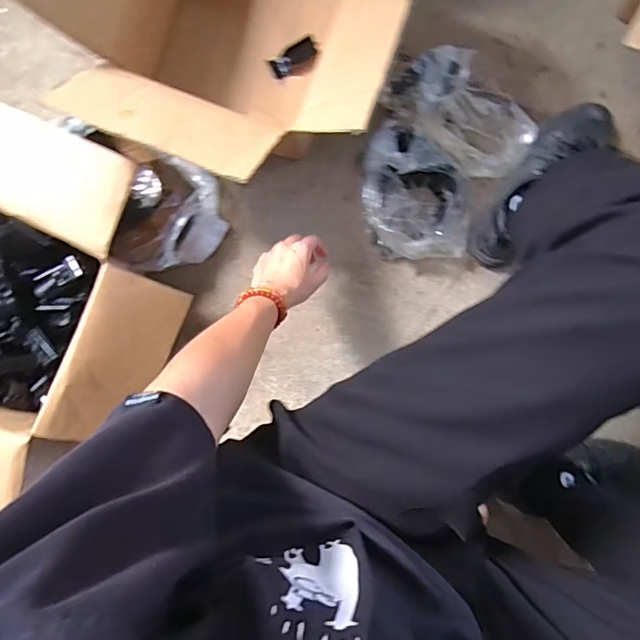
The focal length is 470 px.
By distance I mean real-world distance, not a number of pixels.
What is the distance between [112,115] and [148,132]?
1.81 inches

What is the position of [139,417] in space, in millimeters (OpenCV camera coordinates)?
(-108, 59, 280)

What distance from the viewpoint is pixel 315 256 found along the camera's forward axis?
683mm

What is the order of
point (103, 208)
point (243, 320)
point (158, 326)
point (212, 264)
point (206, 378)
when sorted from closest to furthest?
1. point (206, 378)
2. point (243, 320)
3. point (103, 208)
4. point (158, 326)
5. point (212, 264)

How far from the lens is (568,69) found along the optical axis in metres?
0.731

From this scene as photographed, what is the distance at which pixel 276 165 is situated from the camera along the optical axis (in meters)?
0.768

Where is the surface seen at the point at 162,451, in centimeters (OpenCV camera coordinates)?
(-9.0, 7.5, 26.8)

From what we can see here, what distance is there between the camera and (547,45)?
29.17 inches

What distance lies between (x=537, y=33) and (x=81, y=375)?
2.896ft

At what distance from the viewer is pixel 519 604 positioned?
15.51 inches

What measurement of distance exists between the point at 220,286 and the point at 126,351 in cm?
17.5

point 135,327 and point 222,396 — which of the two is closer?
point 222,396

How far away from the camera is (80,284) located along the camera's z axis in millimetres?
658

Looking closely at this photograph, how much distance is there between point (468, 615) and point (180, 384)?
26.3cm

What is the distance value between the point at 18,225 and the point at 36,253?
0.138ft

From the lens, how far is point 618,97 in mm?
733

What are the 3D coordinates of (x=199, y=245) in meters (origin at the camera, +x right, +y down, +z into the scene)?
(-0.195, -0.120, 0.755)

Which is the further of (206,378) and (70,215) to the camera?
(70,215)

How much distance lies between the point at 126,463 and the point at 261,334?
9.90 inches

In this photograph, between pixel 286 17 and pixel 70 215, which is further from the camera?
pixel 286 17

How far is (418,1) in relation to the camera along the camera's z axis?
76.9 cm

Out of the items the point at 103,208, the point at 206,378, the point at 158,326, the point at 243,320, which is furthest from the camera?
the point at 158,326

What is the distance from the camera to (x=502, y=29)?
76.6cm
